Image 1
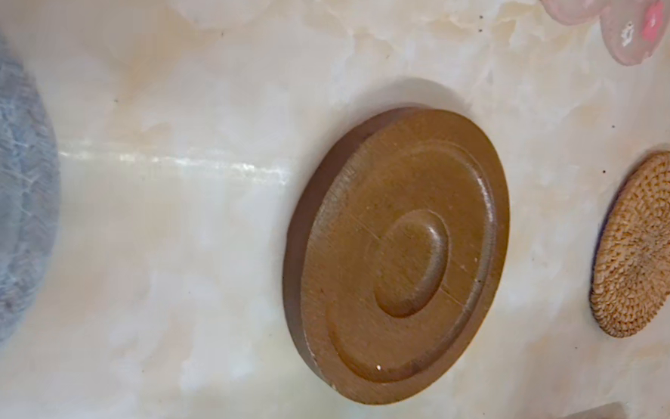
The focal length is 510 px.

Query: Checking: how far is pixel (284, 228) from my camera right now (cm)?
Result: 17.2 centimetres
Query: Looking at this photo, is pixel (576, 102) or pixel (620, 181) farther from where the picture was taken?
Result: pixel (620, 181)
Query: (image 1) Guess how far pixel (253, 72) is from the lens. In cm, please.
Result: 15.3 centimetres
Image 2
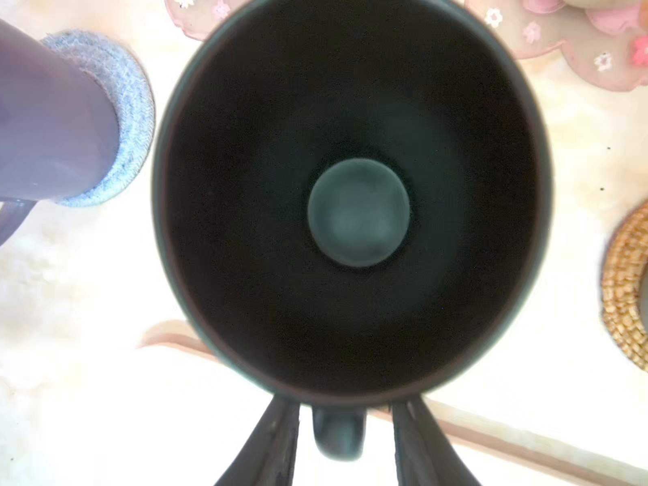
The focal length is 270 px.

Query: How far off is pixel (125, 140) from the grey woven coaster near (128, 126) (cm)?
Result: 0.9 centimetres
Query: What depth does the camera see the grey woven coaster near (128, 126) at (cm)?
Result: 18.5 centimetres
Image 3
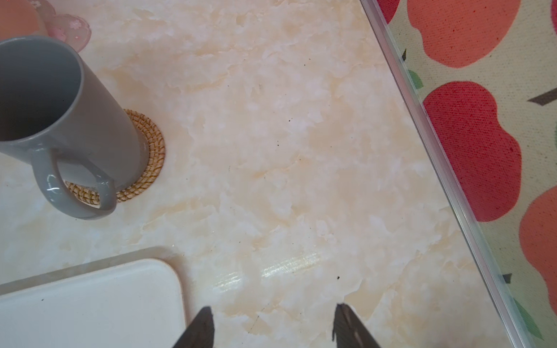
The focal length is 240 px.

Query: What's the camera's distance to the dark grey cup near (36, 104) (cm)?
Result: 19.6 centimetres
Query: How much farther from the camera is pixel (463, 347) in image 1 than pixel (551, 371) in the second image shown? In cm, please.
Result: 7.5 centimetres
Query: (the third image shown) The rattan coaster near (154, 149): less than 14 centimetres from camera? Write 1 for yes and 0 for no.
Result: 0
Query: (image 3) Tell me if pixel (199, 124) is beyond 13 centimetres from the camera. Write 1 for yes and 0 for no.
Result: 1
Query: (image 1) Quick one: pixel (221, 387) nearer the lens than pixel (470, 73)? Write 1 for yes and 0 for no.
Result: 1
